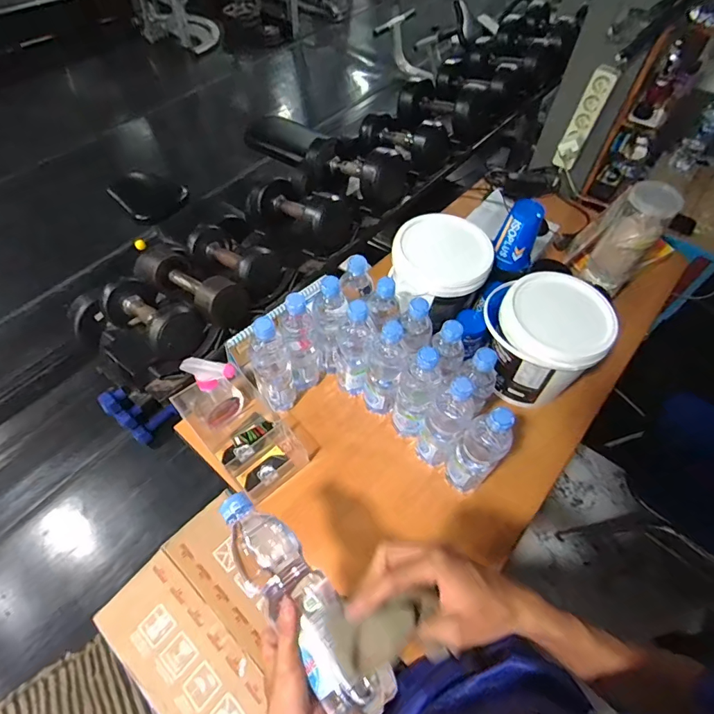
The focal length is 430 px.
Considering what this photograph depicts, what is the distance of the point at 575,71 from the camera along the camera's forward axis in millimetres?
1198

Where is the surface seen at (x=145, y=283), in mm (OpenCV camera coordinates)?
(-449, -157, 920)

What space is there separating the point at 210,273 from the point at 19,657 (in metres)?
1.384

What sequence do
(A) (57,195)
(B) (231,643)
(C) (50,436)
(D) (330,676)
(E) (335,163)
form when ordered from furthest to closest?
(A) (57,195)
(C) (50,436)
(E) (335,163)
(B) (231,643)
(D) (330,676)

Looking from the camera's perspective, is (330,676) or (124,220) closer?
(330,676)

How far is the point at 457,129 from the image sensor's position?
1.360 m

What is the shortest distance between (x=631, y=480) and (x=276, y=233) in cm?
165.7

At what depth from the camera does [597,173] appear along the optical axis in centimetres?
142.1

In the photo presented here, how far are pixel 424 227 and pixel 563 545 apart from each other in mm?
1283

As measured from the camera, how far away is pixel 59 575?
4.753 feet

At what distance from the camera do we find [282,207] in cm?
111.7

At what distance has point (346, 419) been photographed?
0.863 m

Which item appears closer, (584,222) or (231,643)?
(231,643)

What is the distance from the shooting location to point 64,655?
130.6 centimetres

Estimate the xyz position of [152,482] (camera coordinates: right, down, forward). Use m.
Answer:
(-0.764, 0.471, 1.619)

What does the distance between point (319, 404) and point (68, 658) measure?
1.203 meters

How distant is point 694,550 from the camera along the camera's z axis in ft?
3.723

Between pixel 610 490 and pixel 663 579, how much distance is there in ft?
1.118

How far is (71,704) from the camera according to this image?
1.223 metres

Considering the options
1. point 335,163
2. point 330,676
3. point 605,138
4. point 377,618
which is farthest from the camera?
point 605,138

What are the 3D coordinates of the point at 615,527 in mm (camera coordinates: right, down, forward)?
(901, 595, 1505)

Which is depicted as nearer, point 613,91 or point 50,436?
point 613,91

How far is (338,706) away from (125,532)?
4.771ft
